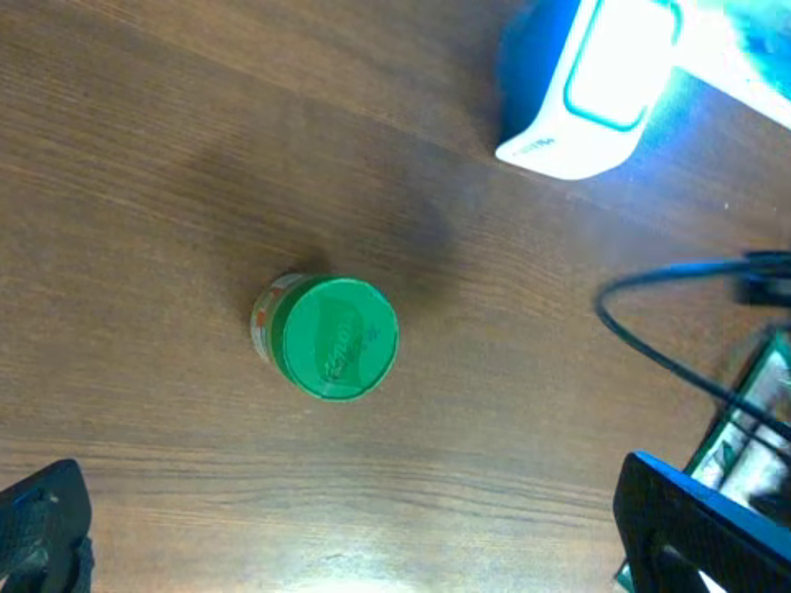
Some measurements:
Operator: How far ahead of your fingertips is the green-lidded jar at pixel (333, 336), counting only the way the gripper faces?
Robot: 171mm
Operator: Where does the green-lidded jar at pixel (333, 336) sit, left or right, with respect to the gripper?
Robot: Left
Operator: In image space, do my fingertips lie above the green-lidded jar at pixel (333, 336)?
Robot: No
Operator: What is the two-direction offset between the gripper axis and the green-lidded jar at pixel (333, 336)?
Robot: Left 12mm, down 69mm
